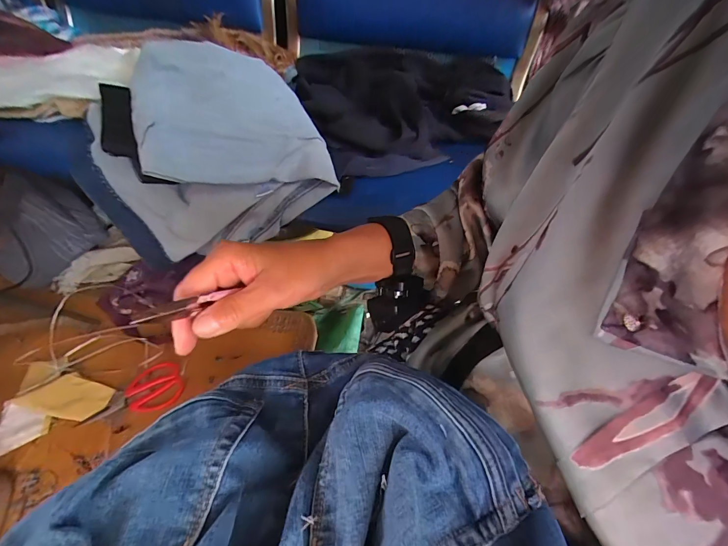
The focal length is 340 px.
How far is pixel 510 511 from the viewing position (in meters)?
0.19

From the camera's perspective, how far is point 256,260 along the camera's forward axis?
0.24m

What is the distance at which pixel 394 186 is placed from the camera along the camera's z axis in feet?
1.83

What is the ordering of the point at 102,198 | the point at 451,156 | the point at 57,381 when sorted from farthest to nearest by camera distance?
the point at 57,381, the point at 451,156, the point at 102,198

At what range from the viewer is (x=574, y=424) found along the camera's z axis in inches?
7.77

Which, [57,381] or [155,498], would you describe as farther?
[57,381]

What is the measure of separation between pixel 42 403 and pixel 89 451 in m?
0.14

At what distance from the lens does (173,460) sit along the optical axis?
194mm

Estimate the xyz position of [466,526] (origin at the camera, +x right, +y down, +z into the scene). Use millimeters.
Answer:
(54, 135, 183)

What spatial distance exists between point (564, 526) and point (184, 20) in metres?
1.03

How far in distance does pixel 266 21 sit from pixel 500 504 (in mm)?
819

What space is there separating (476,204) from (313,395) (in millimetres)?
226

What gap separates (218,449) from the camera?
200mm

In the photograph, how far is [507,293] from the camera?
0.23 metres

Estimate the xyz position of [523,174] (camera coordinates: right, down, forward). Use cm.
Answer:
(12.7, -7.8, 27.3)

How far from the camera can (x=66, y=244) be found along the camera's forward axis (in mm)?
803

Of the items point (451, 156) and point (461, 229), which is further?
point (451, 156)

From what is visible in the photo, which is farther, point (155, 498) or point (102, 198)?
point (102, 198)

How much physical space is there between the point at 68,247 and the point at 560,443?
1022mm

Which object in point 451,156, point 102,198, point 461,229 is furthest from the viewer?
point 451,156

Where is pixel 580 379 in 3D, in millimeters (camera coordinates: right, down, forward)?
(128, 63, 204)

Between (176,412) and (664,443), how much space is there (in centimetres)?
29.2

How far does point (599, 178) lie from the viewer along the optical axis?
0.19 m
